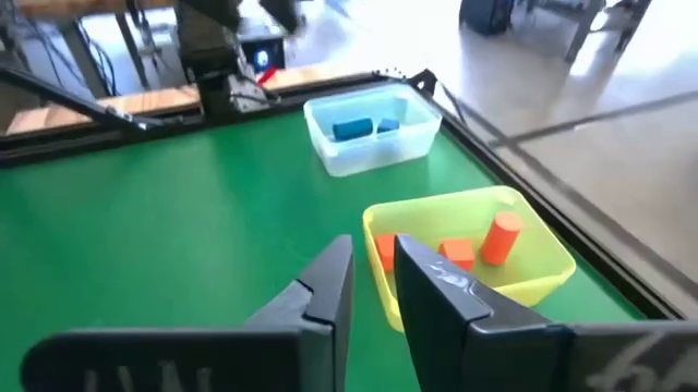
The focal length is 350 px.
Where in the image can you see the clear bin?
[371, 134]

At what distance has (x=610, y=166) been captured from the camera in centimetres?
186.4

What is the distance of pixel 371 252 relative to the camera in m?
0.375

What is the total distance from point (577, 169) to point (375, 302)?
6.220ft

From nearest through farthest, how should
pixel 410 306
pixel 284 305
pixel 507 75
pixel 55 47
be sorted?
pixel 284 305 → pixel 410 306 → pixel 55 47 → pixel 507 75

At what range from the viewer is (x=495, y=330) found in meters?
0.055

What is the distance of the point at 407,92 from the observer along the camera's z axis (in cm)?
60.8

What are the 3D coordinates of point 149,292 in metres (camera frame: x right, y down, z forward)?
(-0.226, 0.118, 0.402)

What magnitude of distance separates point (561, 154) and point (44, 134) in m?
2.177

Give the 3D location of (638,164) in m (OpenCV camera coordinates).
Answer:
(1.562, -0.131, 1.868)

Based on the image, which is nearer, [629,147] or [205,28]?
[205,28]

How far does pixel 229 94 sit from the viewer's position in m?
0.614

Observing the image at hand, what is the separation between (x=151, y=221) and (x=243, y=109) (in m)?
0.264

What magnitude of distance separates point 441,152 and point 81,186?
56.8 cm

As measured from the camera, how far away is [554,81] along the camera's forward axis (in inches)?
101.41

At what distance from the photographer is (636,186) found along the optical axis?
1749mm

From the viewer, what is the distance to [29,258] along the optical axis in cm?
43.5

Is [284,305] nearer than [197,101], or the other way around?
[284,305]
